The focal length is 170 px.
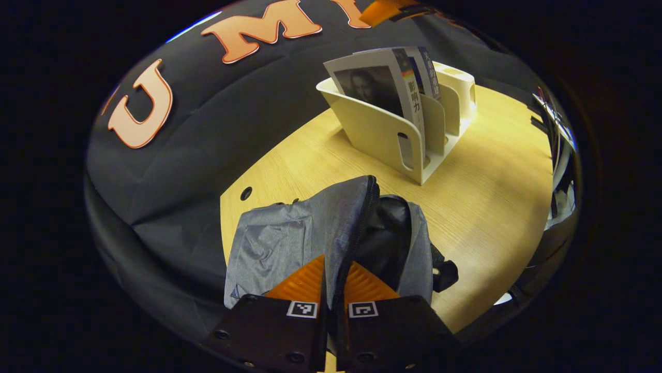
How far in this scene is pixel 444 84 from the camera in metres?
0.198

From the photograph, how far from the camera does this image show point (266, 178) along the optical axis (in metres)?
0.478

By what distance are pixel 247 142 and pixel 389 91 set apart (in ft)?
1.608

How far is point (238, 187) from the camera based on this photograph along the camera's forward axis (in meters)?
0.535

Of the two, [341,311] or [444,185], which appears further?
[444,185]

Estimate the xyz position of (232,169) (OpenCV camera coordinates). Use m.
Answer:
(-0.359, -0.088, 0.538)

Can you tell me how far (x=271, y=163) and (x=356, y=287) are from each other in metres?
0.511

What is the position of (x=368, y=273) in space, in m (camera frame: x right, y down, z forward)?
(0.028, 0.068, 0.102)

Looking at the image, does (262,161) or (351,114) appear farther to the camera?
(262,161)

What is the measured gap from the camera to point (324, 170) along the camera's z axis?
38.9 cm

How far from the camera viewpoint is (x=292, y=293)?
3.02 inches

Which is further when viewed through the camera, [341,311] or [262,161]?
[262,161]

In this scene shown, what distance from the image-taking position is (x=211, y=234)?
601 millimetres

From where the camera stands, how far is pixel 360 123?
272mm

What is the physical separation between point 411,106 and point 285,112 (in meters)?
0.454

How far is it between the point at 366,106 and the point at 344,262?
0.228 meters

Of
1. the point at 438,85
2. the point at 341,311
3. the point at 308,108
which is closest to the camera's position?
the point at 341,311

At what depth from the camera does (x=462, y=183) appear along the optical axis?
225mm

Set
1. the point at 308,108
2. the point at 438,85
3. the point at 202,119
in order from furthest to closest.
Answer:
the point at 308,108 > the point at 202,119 > the point at 438,85

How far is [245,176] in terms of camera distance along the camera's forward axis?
0.556m

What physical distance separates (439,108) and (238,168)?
2.074ft

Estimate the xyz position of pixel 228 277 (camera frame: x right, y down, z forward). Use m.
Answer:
(-0.222, 0.219, 0.265)

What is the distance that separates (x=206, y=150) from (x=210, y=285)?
0.639 metres
